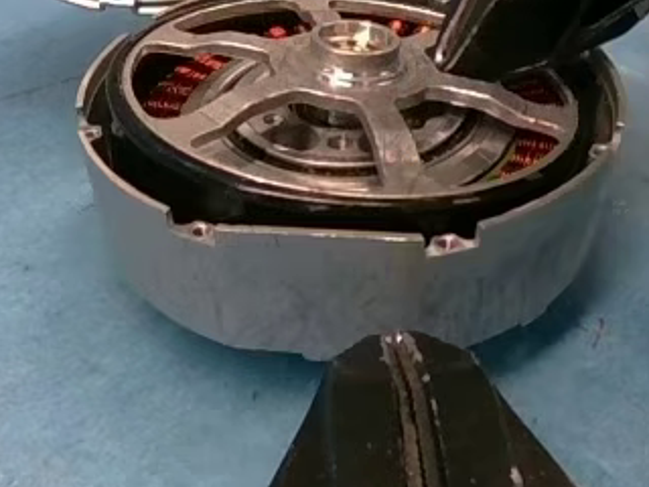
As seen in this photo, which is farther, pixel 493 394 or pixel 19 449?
pixel 19 449

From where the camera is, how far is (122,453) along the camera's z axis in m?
0.124

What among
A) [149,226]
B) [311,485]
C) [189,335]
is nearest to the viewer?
[311,485]

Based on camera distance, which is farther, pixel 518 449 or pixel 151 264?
pixel 151 264

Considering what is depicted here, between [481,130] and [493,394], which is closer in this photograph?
[493,394]

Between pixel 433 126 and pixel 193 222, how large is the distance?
4.4cm

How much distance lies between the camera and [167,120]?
12.9cm

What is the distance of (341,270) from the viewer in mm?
112

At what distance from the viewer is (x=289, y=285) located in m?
0.115

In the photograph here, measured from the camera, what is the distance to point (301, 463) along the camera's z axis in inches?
3.00

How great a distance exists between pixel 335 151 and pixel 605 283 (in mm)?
60

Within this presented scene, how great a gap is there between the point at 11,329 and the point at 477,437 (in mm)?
100

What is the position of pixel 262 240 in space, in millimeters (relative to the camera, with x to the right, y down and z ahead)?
(-9, 0, 114)

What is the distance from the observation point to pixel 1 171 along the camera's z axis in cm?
18.2

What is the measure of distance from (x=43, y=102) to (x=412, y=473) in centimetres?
16.7

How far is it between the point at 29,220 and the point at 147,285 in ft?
0.182

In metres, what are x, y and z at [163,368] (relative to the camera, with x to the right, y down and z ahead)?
(-0.028, 0.022, 0.137)

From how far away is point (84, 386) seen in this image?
0.439ft

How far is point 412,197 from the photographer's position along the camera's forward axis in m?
0.113

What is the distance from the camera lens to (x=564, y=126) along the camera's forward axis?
0.422 feet

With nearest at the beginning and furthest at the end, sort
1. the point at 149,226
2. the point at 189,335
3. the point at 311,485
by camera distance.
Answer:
the point at 311,485, the point at 149,226, the point at 189,335

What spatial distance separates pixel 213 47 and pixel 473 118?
0.160 feet

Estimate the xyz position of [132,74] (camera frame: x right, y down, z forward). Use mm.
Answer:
(-33, -29, 138)
